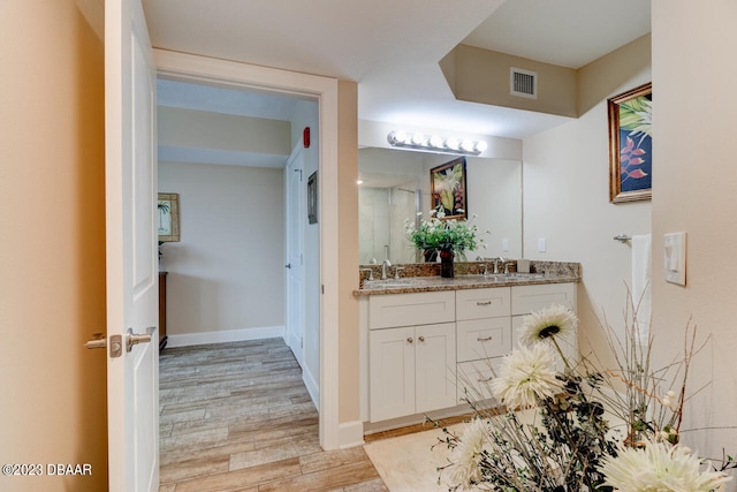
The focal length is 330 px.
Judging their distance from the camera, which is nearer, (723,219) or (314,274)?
(723,219)

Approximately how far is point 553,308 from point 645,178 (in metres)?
2.16

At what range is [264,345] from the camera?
377cm

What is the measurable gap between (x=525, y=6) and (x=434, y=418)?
261 cm

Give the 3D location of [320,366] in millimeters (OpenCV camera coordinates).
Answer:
(-278, 702, 1901)

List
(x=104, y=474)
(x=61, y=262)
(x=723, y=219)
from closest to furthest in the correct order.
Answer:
(x=723, y=219)
(x=61, y=262)
(x=104, y=474)

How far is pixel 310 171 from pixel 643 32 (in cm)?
240

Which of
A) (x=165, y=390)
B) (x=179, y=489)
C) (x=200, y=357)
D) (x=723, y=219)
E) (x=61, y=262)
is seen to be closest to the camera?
(x=723, y=219)

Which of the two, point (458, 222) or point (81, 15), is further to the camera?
point (458, 222)

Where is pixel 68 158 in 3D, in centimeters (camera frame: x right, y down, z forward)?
(-86, -25, 94)

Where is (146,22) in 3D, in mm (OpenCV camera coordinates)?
(-940, -948, 1389)

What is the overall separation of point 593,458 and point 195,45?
6.64 ft

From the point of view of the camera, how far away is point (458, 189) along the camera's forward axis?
2891 millimetres

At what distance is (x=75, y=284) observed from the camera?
981 mm

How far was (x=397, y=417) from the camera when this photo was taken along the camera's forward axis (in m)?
2.04

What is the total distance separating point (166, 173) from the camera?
365 cm

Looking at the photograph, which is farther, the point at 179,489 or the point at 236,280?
the point at 236,280

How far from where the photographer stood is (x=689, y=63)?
28.3 inches

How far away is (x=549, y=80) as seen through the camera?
2.52 metres

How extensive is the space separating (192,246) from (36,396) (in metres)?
3.25

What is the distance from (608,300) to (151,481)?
2886 mm

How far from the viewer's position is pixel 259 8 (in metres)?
1.31

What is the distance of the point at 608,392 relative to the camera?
87.1 inches
